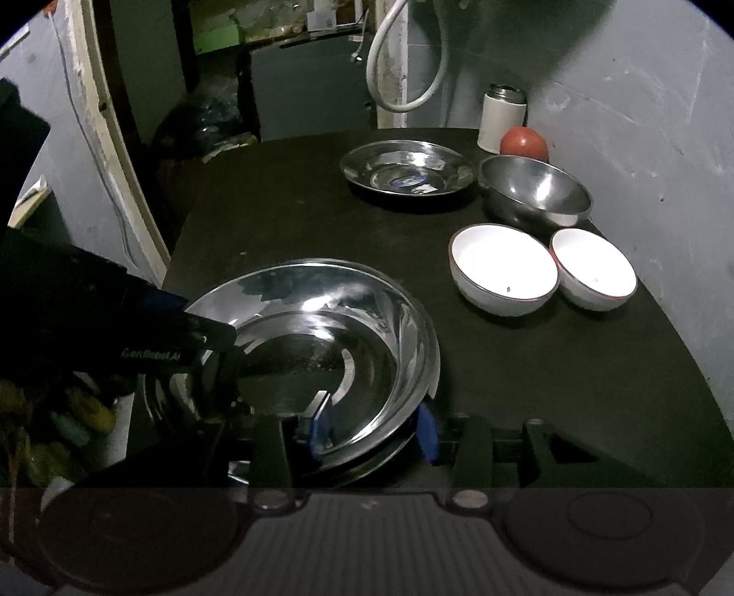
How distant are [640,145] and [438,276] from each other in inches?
10.71

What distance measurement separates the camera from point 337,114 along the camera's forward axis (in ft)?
3.35

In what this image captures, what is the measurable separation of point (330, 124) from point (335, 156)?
73.8 centimetres

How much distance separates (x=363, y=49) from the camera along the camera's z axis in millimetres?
802

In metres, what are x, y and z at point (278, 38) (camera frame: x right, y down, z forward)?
(-0.513, -1.484, 1.345)

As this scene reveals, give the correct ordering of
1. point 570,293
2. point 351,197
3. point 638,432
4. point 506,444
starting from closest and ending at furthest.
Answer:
point 506,444, point 638,432, point 570,293, point 351,197

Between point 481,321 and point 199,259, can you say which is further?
point 199,259

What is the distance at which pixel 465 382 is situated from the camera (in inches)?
8.63

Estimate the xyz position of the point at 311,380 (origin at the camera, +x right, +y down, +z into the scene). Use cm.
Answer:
(-3.7, 4.1, 20.0)

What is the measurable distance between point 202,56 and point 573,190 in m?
1.95

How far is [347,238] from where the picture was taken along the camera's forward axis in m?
0.32

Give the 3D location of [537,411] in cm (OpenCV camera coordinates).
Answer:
(10.9, 6.5, 20.1)

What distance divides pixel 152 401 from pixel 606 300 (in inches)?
12.41

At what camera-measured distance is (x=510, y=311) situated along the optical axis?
232mm

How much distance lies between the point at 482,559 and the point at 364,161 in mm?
435

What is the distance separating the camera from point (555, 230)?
11.09 inches

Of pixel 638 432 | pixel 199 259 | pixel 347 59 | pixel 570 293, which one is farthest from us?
pixel 347 59

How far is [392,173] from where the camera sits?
1.337ft

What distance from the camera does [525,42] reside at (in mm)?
357

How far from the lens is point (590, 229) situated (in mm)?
340

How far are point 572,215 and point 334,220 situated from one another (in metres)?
0.23

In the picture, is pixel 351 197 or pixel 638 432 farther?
pixel 351 197
